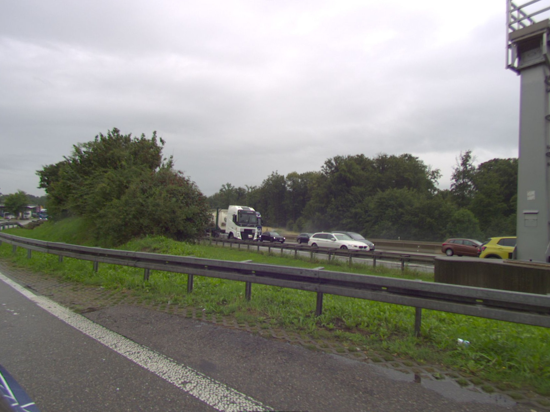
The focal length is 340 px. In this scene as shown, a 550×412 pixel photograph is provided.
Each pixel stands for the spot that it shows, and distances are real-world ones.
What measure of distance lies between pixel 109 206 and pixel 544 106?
48.8 ft

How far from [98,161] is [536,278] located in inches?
650

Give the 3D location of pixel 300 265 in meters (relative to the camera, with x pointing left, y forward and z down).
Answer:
(-1.21, 16.73, 2.80)

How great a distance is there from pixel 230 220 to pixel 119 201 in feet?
75.5

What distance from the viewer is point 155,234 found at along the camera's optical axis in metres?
12.2

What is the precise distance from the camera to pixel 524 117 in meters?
8.30

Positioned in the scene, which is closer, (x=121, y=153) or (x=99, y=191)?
(x=99, y=191)

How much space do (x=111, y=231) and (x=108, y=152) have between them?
537 cm

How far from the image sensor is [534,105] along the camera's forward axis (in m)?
8.12

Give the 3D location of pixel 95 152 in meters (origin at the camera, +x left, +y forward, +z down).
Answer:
(8.49, 16.05, -2.46)

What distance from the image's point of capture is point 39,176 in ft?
164

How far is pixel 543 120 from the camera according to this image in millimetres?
7933

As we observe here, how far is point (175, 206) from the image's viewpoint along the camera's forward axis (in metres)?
13.2

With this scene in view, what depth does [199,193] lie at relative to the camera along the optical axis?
14783 millimetres

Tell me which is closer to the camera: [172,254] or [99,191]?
[172,254]

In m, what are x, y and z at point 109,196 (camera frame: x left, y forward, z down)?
(7.11, 14.67, -0.38)

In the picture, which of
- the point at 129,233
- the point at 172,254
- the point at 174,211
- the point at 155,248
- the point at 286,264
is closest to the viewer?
the point at 172,254

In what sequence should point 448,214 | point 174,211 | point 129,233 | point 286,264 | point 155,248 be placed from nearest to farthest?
point 155,248 → point 129,233 → point 174,211 → point 286,264 → point 448,214

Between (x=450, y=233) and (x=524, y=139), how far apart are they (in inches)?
2797

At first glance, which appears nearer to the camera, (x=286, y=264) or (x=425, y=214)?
(x=286, y=264)

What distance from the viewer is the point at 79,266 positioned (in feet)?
35.8

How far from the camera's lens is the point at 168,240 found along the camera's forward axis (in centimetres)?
1193

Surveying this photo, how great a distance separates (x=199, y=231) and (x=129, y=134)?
7002 mm
